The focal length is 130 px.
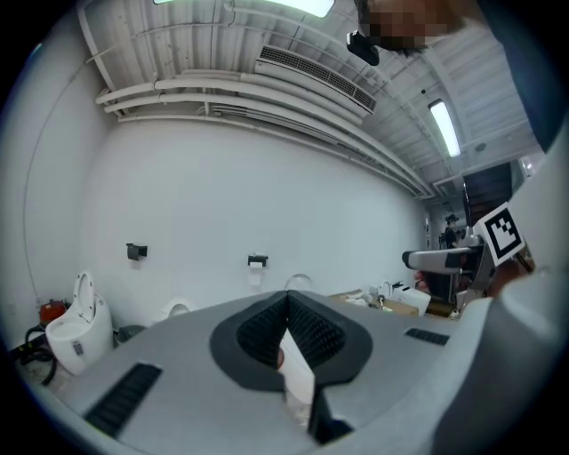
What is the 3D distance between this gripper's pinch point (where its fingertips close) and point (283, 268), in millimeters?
1211

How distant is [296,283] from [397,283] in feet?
7.12

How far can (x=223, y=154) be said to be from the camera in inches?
47.48

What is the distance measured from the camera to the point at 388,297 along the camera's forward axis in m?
1.46

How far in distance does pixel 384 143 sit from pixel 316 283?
2439mm

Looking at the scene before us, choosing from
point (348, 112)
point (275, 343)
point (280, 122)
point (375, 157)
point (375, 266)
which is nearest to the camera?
point (275, 343)

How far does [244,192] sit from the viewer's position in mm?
1237

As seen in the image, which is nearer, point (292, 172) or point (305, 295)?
point (305, 295)

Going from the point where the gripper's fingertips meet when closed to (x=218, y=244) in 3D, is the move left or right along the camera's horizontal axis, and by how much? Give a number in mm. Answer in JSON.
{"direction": "left", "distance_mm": 593}

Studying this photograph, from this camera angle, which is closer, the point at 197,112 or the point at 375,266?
the point at 197,112

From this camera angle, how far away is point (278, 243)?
1283 mm

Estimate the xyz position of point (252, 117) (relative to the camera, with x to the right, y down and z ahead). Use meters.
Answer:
(-0.384, -1.265, 1.293)

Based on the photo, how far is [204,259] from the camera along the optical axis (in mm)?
1042

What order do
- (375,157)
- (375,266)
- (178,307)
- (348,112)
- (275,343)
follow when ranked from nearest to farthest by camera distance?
(275,343), (178,307), (348,112), (375,157), (375,266)

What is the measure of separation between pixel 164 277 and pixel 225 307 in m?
1.36

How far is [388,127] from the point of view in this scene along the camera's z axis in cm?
140.0

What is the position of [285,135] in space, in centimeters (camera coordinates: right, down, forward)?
(0.9, -104.2, 137.3)

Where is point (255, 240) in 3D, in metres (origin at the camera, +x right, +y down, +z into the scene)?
(-0.271, 0.134, 1.215)

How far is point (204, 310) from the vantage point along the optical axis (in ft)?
0.23

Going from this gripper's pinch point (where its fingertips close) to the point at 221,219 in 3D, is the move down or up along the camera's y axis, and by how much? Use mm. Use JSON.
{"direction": "up", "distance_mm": 115}

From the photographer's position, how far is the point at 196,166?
1105 millimetres

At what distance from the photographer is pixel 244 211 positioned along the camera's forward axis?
3.979 ft

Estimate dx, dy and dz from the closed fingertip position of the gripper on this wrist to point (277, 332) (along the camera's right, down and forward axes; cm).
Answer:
(-1.4, 3.2, -1.9)

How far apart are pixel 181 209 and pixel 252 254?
2.509 ft

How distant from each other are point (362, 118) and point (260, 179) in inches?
54.27

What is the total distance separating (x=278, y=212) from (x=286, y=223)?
0.13 meters

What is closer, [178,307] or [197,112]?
[178,307]
